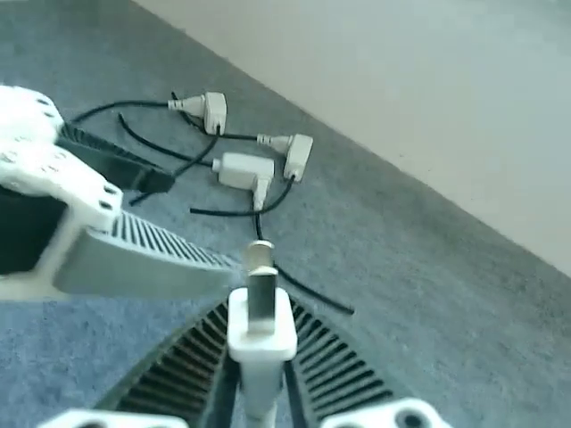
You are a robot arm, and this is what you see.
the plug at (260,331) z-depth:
9.9 cm
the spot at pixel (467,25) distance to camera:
38.1 cm
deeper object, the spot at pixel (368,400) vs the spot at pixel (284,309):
The spot at pixel (284,309)
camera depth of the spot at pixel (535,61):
36.7 cm
